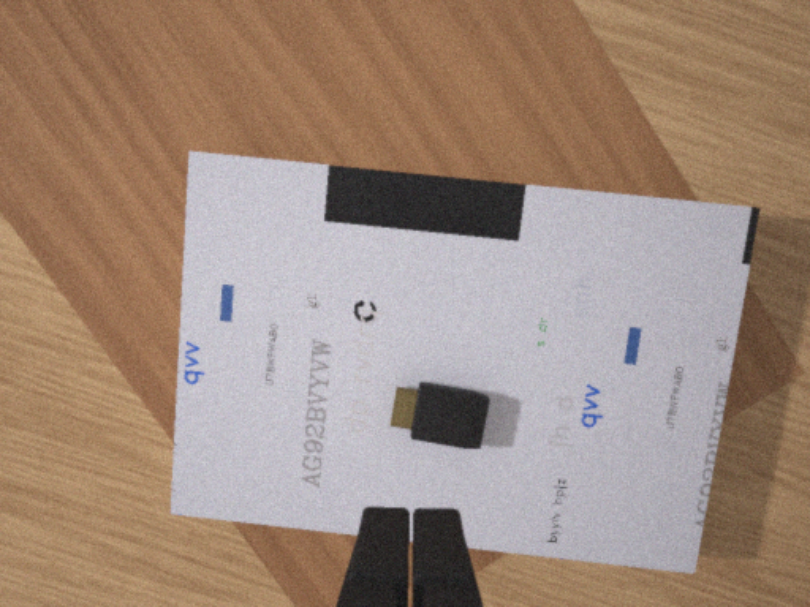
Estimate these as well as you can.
The gripper should point straight at the book. How far must it move in each in-plane direction? Roughly is fine. Write numbers in words.
Two centimetres to the right; four centimetres up
According to the camera on the gripper, do we move up or down to point at pixel (386, 310)?
Up
Say whether pixel (386, 310) is left of the gripper.
Yes
